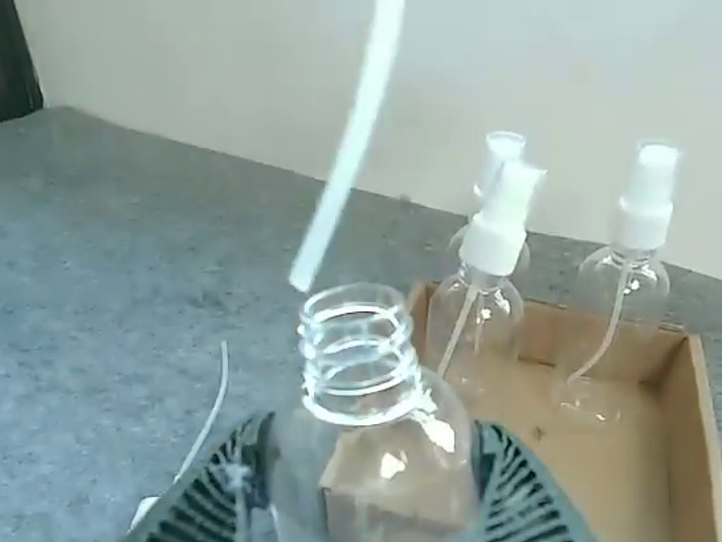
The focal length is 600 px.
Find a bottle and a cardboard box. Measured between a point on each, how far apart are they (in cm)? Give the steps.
Bottle: pixel (374, 490), depth ≈ 10.5 cm
Cardboard box: pixel (641, 476), depth ≈ 28.8 cm
Gap across the image ≈ 13.1 cm
Depth gap = 28.8 - 10.5 = 18.3 cm
Total distance = √(gap across the image² + depth gap²) = √(13.1² + 18.3²) = 22.5 cm
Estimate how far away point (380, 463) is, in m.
0.105
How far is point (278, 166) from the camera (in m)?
0.570
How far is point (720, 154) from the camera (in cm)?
39.0
